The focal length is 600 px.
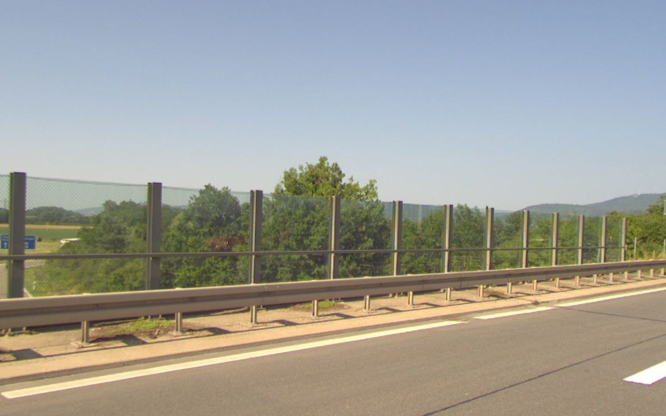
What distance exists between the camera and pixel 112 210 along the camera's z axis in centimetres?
832

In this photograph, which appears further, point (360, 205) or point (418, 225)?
point (418, 225)

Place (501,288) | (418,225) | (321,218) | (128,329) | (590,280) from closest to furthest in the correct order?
1. (128,329)
2. (501,288)
3. (590,280)
4. (321,218)
5. (418,225)

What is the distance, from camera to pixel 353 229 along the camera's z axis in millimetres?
35336

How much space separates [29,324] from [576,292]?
1325 cm

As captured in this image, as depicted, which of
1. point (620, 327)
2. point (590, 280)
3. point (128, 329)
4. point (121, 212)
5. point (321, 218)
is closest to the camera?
point (128, 329)

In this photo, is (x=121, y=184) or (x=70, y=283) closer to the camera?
(x=70, y=283)

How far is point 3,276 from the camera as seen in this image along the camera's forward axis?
24.1 feet

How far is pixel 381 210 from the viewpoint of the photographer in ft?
129

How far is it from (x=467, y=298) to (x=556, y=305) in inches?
75.1

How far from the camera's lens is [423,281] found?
456 inches

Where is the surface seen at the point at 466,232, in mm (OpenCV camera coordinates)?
(9873, 1790, 45522)

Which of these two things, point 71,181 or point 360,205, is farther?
point 360,205

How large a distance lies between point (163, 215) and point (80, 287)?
1581 mm

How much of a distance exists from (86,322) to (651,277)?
19.6 metres

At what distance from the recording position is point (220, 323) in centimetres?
872

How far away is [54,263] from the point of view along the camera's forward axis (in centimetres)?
784

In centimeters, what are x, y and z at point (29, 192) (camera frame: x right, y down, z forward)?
(-402, -20, 761)

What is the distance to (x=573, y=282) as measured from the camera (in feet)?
58.8

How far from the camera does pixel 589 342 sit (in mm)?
8505

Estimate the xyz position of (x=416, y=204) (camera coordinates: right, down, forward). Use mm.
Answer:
(1882, -63, 13811)

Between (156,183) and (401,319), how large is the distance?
4.58 m

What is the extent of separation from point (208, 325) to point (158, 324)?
75 centimetres
